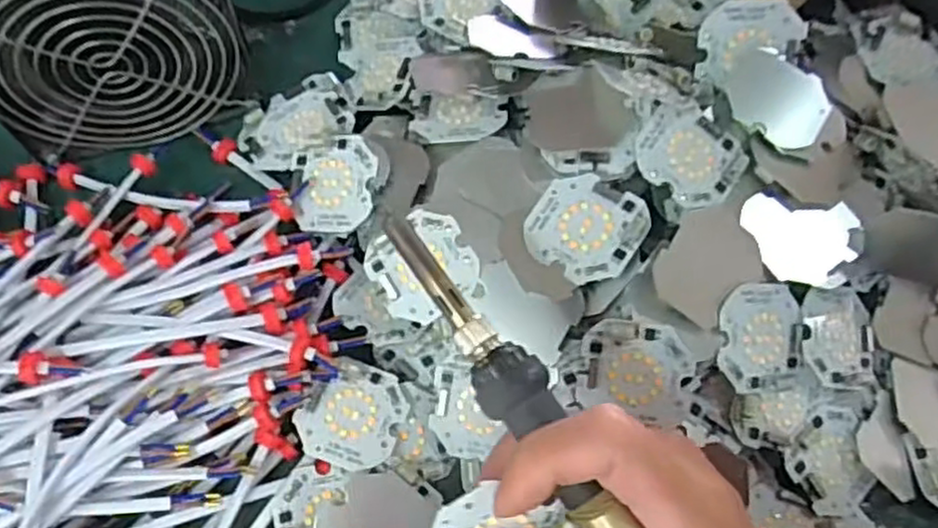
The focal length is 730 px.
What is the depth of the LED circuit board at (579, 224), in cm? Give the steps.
Endpoints: (539, 197), (631, 259)
True size ~ 4.8 cm
Size in pixels = sqrt((631 - 539)**2 + (259 - 197)**2) = 111 px
Depth = focal length * true size / size in pixels = 730 * 4.8 / 111 = 31.6 cm
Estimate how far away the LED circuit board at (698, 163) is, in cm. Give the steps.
Endpoints: (645, 125), (729, 191)
True size ~ 4.7 cm
Size in pixels = sqrt((729 - 645)**2 + (191 - 125)**2) = 107 px
Depth = focal length * true size / size in pixels = 730 * 4.7 / 107 = 32.1 cm
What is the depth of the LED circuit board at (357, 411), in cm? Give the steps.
Endpoints: (292, 418), (407, 418)
True size ~ 5.2 cm
Size in pixels = 407 - 292 = 115 px
Depth = focal length * true size / size in pixels = 730 * 5.2 / 115 = 33.0 cm
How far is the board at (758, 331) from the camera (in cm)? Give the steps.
Endpoints: (747, 283), (747, 392)
True size ~ 4.7 cm
Size in pixels = 392 - 283 = 109 px
Depth = focal length * true size / size in pixels = 730 * 4.7 / 109 = 31.5 cm
